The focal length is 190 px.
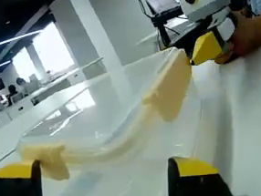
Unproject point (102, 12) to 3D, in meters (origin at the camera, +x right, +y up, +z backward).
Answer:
(-0.718, 2.312, -4.787)

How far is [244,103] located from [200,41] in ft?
0.29

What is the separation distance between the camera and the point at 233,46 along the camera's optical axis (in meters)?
0.29

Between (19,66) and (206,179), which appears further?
(19,66)

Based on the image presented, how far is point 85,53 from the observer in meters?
4.45

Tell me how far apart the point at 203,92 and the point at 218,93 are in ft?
0.10

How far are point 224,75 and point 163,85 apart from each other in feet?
0.63

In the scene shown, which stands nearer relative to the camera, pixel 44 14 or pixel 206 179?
pixel 206 179

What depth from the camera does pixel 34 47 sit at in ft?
18.09

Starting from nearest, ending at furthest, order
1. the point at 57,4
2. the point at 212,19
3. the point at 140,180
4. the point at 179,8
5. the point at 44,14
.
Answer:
the point at 140,180 → the point at 212,19 → the point at 179,8 → the point at 57,4 → the point at 44,14

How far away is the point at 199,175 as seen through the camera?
0.299 ft

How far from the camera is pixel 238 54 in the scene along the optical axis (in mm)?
304

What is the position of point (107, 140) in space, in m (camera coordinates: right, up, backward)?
(-0.012, -0.023, -0.102)

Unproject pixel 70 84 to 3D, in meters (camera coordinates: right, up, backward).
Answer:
(-0.976, 0.215, -3.035)

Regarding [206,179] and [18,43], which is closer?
[206,179]

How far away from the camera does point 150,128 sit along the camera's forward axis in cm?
11.8

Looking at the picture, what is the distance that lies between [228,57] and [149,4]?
2.108 feet

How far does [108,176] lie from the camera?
0.632ft

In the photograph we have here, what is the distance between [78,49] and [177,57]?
15.242 ft

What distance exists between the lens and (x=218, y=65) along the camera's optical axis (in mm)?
335

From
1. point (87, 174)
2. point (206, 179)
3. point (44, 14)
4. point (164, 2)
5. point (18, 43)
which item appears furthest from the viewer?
point (18, 43)

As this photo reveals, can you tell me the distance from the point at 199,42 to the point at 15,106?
2.60 m

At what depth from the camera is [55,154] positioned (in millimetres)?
108
